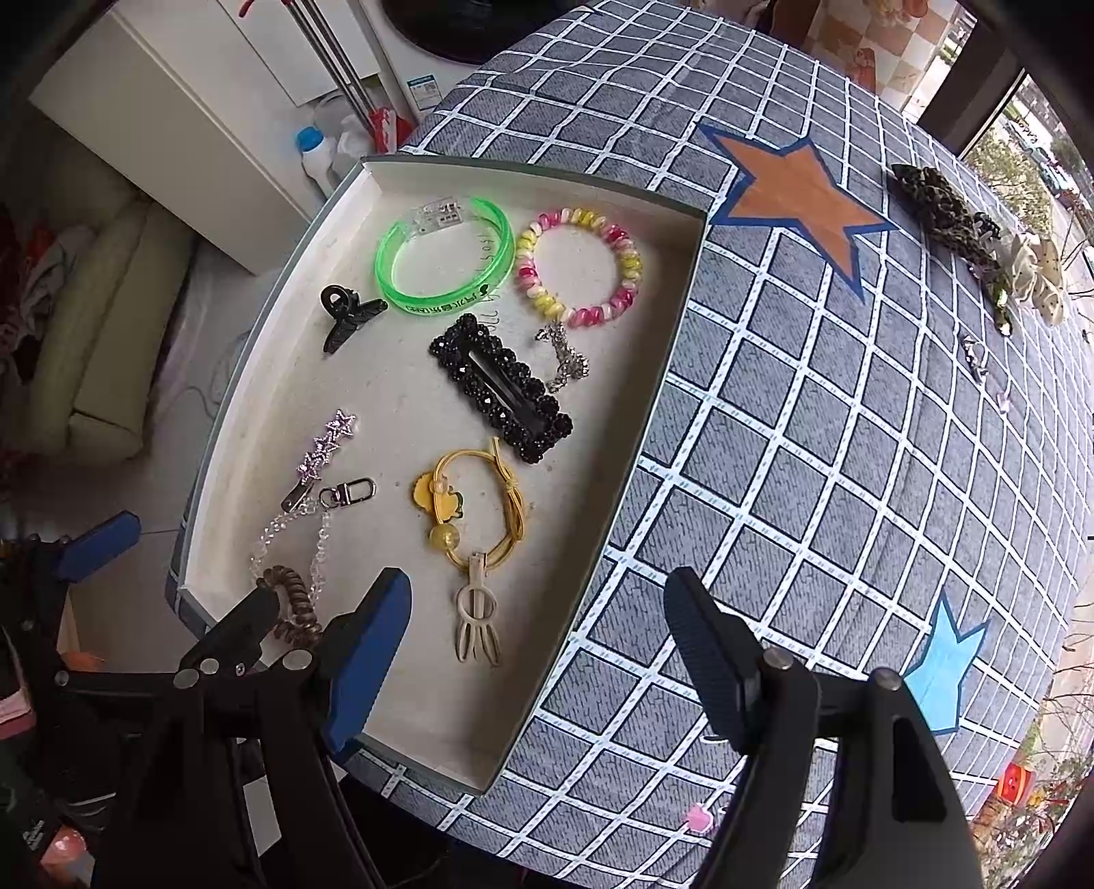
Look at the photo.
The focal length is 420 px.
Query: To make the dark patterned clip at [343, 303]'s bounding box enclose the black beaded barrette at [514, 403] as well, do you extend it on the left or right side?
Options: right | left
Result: right
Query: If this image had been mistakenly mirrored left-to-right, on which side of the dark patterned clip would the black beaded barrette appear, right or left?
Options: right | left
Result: left
